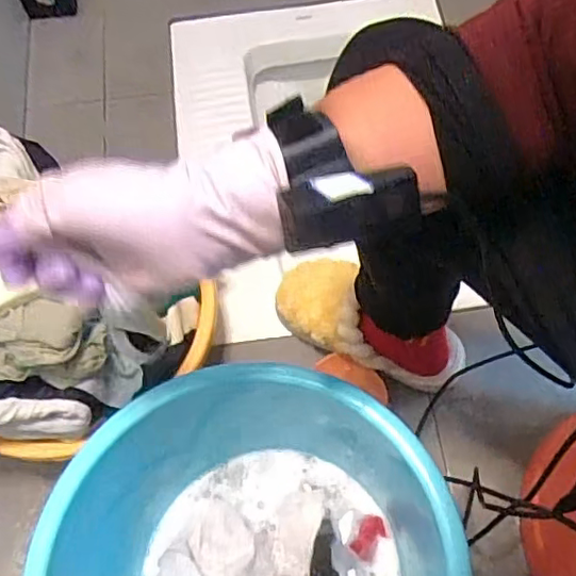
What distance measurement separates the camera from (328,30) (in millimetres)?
1053

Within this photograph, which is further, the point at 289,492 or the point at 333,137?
the point at 289,492

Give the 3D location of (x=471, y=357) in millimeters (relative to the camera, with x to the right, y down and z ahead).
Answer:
(219, 83, 738)

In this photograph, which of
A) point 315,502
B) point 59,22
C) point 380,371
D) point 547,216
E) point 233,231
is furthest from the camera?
point 59,22

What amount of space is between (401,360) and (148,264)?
0.467 m

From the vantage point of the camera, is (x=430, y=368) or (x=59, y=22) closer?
(x=430, y=368)

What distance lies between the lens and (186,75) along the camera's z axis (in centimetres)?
100.3

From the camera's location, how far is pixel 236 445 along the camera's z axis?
65.9cm

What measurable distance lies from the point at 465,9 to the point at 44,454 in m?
1.099

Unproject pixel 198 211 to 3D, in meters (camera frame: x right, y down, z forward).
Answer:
(-0.044, -0.038, 0.318)

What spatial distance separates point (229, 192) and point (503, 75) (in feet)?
0.492

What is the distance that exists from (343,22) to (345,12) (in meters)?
0.016

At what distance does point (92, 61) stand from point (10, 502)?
2.303 feet

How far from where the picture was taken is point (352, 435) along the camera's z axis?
0.666m

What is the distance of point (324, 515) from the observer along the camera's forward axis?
0.623m

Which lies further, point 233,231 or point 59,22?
point 59,22

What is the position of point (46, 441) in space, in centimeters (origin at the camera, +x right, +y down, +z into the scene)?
(-24.2, 15.5, 64.5)

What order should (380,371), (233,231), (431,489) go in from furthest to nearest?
(380,371)
(431,489)
(233,231)

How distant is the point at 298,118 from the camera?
32.9cm

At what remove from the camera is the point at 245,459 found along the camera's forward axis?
2.150ft

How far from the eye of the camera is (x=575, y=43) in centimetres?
30.4

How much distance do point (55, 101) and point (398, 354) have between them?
584 mm

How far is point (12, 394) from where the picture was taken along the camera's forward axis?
60.6 centimetres
